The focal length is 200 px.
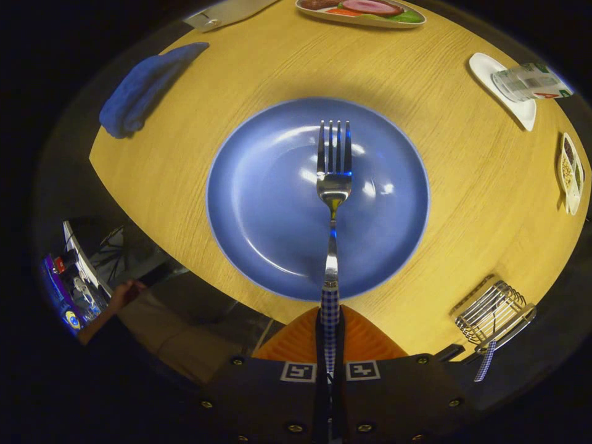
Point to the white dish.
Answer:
(516, 106)

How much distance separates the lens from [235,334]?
300mm

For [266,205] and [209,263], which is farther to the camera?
[209,263]

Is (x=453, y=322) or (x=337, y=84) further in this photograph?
(x=453, y=322)

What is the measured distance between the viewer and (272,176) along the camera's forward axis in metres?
0.182

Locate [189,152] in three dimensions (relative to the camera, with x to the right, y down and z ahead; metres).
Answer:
(-0.139, -0.098, 0.208)

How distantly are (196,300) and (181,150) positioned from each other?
31.0 centimetres

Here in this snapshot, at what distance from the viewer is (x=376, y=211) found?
0.172 m

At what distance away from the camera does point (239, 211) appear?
7.69 inches

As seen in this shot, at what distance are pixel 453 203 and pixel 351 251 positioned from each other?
12.4 cm

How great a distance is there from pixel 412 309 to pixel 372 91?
29.9cm

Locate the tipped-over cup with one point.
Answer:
[530, 82]

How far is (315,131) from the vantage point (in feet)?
0.520

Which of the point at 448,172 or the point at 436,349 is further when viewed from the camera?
the point at 436,349

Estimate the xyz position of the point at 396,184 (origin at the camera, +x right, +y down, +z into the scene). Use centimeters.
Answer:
(8.7, -3.9, 15.7)

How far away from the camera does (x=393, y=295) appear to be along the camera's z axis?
0.199 metres

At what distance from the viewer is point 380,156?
15.5 cm

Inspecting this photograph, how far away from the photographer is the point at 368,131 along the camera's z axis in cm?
14.3

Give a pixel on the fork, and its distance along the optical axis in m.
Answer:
[332,179], 0.150 m

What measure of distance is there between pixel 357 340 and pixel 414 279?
14.7 centimetres
